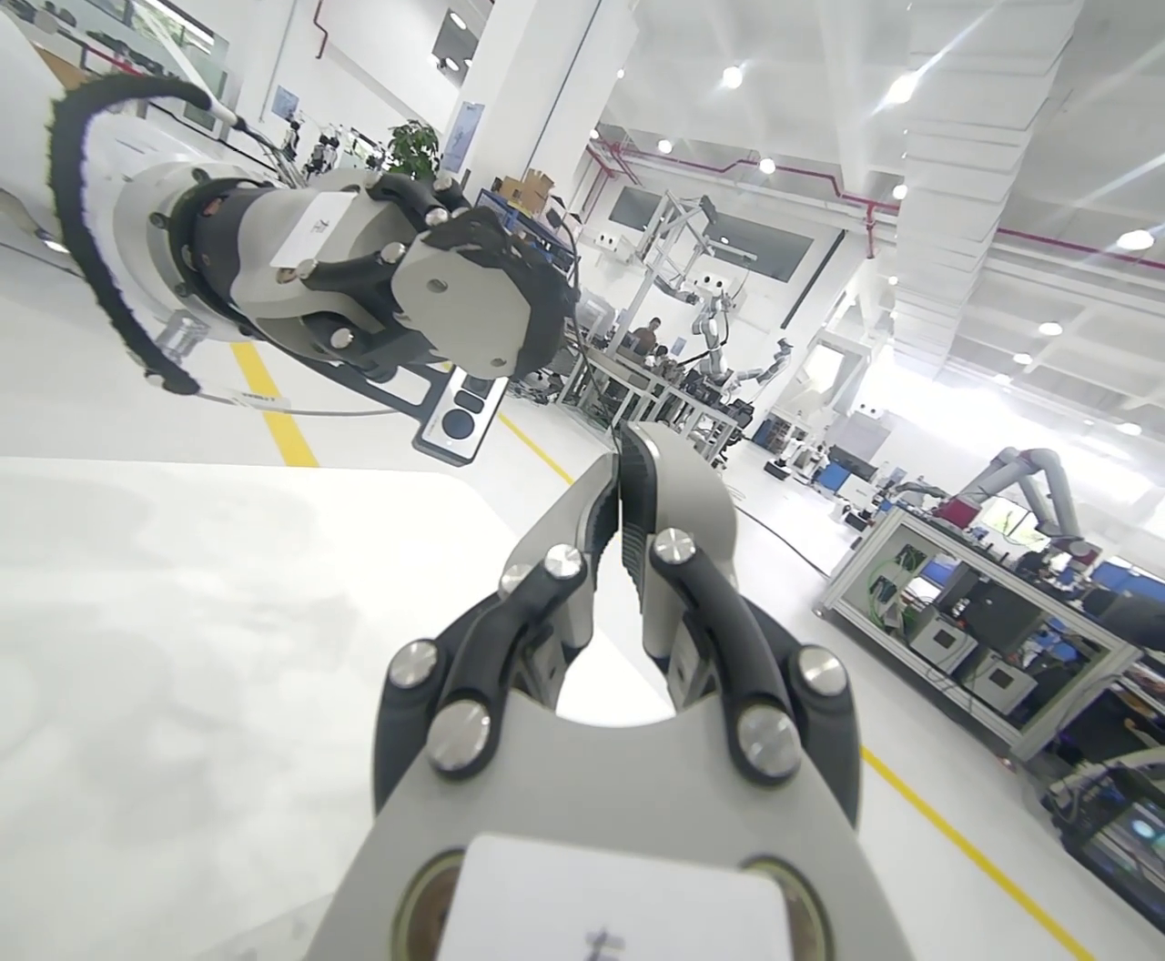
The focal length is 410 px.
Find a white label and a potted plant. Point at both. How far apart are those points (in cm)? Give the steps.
White label: at (528, 899), depth ≈ 4.3 cm
Potted plant: at (414, 145), depth ≈ 440.7 cm
Gap across the image ≈ 402.0 cm
Depth gap = 440.7 − 4.3 = 436.4 cm
Distance = √(gap across the image² + depth gap²) = √(402.0² + 436.4²) = 593.3 cm
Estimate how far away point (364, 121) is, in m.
5.608
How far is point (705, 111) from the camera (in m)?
5.701
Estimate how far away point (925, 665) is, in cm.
248.0
